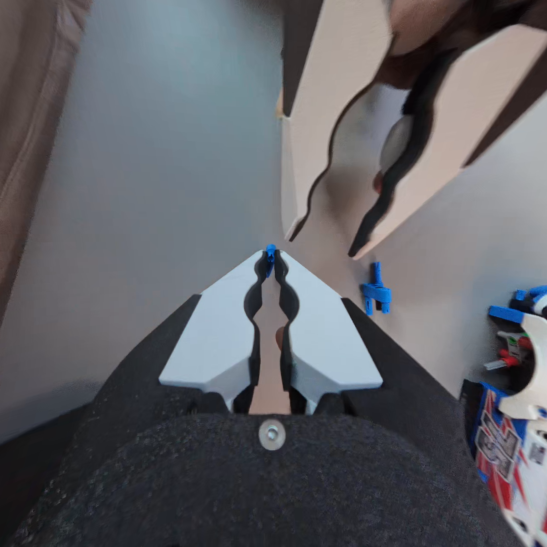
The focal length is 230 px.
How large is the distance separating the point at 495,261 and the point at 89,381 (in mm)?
327

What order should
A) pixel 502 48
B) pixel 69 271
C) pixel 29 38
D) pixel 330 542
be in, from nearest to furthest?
pixel 330 542 < pixel 502 48 < pixel 29 38 < pixel 69 271

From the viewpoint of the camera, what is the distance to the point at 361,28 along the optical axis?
0.075m

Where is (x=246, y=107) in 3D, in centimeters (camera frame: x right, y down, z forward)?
(-1.8, -11.4, 15.8)

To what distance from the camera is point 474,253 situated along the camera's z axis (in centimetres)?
18.0

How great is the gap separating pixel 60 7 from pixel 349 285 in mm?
240

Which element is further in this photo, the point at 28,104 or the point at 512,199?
the point at 512,199

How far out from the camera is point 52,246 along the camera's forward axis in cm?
16.2

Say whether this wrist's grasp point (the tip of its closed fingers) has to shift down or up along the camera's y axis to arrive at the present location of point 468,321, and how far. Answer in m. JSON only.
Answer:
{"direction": "down", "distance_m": 0.053}

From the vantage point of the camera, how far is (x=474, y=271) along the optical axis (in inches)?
7.15

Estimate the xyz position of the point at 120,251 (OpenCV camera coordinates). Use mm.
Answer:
(-110, -16, 165)

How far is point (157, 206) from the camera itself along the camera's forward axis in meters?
0.163

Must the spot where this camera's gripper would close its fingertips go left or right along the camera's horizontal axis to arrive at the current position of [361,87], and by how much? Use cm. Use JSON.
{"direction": "right", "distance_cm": 3.2}

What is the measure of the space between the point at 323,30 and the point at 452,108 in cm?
5.4

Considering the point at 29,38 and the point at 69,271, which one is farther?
the point at 69,271

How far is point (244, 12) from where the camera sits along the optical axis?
149 mm

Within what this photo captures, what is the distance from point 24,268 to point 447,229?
0.311m

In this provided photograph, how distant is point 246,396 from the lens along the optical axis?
0.594 ft

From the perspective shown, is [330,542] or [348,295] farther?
[348,295]

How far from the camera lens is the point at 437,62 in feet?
0.281

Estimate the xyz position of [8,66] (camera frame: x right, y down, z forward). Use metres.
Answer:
(-0.133, -0.103, 0.115)

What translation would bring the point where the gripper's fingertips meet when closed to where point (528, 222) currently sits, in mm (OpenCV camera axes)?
(199, -25, 26)

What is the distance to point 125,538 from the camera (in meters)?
0.037

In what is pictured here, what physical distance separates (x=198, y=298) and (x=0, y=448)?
213mm

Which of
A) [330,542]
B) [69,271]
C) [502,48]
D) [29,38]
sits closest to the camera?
[330,542]

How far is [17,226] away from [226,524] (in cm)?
21.4

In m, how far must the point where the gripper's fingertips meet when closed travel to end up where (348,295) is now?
0.071
